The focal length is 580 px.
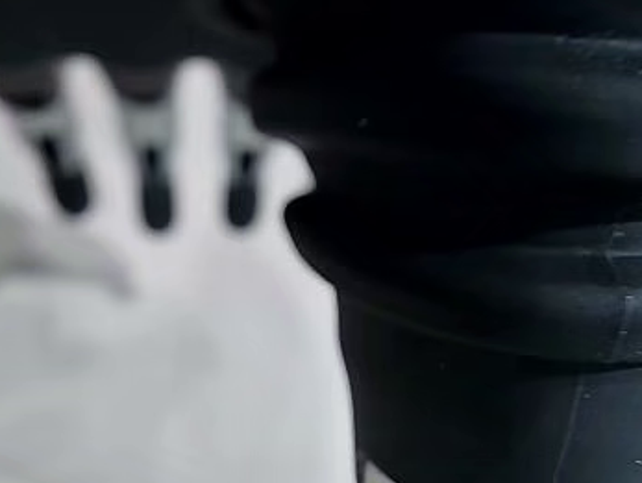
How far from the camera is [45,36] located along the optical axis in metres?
0.090

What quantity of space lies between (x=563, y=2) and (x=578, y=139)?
11 millimetres

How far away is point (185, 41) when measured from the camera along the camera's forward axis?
9.4 cm

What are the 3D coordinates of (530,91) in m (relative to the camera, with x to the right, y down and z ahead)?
(0.018, -0.013, 0.058)

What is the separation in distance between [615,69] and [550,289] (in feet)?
0.065

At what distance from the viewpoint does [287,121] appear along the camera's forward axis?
69 mm

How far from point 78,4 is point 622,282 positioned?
7.8 centimetres

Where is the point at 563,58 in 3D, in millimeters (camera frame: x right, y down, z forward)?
(20, -15, 58)

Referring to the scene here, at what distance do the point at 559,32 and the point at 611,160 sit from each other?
0.039ft

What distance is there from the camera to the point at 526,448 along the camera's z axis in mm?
68

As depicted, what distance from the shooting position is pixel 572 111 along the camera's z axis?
58mm

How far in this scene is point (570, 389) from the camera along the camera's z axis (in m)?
0.066

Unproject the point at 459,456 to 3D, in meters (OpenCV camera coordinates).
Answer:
(0.017, 0.026, 0.071)

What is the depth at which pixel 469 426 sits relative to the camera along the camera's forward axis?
69mm

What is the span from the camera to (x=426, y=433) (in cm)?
7.2

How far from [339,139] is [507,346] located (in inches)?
1.10

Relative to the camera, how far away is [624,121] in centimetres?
5.8
